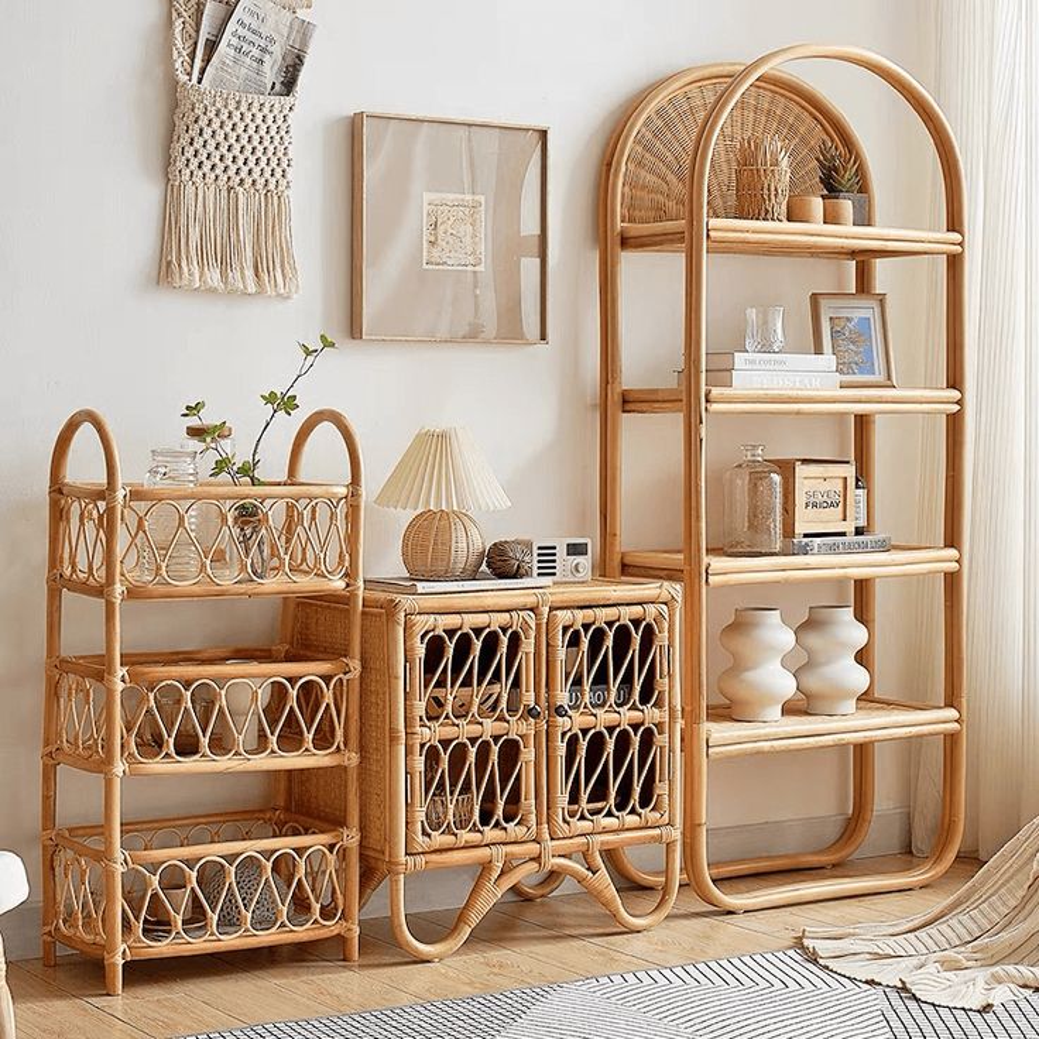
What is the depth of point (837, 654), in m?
3.895
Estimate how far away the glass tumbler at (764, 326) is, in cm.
380.1
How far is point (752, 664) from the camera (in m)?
3.773
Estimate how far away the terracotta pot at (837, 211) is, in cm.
385.4
